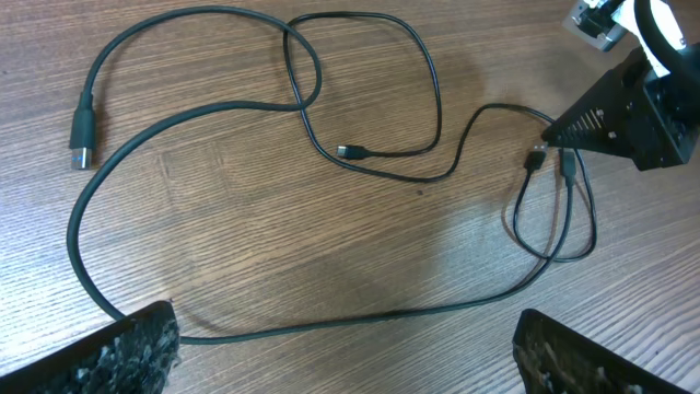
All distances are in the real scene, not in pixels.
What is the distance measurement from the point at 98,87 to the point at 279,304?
19.2 cm

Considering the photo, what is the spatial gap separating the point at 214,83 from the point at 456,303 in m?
0.249

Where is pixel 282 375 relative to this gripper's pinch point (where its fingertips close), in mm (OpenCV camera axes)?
(-44, 84, 137)

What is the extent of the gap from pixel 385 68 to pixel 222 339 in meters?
0.245

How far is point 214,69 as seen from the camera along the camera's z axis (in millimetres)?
263

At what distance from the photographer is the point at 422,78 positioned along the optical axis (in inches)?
12.39

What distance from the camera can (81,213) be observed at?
20.3cm

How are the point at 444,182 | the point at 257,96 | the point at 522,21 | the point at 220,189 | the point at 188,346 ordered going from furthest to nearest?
1. the point at 522,21
2. the point at 444,182
3. the point at 257,96
4. the point at 220,189
5. the point at 188,346

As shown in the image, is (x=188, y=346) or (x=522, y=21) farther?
(x=522, y=21)

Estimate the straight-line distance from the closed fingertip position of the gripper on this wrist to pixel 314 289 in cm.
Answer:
16.0

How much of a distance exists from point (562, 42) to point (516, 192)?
19.0 centimetres

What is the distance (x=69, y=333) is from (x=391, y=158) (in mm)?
242

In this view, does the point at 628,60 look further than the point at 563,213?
No

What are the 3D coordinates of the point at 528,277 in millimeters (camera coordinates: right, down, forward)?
(152, 68, 302)

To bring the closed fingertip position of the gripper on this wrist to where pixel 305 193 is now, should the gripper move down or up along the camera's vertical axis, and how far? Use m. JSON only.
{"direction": "up", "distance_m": 0.037}

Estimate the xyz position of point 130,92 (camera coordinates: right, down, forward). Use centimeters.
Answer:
(-15.2, -7.3, 24.3)

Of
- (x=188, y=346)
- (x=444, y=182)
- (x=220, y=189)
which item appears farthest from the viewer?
(x=444, y=182)

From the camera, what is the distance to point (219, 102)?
258 millimetres

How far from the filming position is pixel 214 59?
0.869 feet

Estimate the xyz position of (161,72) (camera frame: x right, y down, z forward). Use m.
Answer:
(-0.135, -0.090, 0.252)

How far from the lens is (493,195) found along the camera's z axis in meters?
0.310

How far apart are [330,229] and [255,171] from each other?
0.069 metres

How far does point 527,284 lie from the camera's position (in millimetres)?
299

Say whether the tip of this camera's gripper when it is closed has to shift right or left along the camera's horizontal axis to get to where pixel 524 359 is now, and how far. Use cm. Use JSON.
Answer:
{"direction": "right", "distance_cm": 4.6}

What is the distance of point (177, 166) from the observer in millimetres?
241

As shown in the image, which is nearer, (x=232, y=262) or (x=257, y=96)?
(x=232, y=262)

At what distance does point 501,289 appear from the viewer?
0.292 metres
